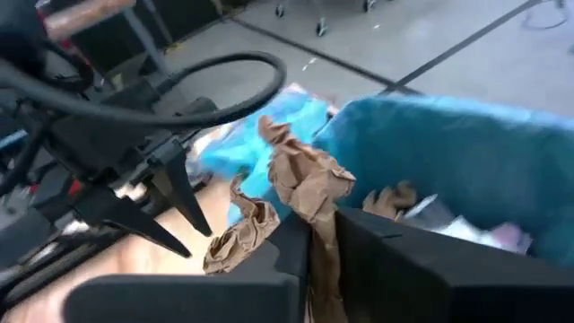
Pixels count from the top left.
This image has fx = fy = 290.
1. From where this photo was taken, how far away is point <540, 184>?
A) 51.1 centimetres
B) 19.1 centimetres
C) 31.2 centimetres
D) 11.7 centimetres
B
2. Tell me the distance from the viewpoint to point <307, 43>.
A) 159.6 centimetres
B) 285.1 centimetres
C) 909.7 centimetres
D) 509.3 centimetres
B
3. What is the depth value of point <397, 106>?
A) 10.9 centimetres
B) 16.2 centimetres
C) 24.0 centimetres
C
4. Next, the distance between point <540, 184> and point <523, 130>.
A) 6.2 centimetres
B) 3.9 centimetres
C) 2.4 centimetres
B
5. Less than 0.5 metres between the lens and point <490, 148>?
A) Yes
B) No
A
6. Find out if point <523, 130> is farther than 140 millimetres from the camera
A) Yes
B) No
A
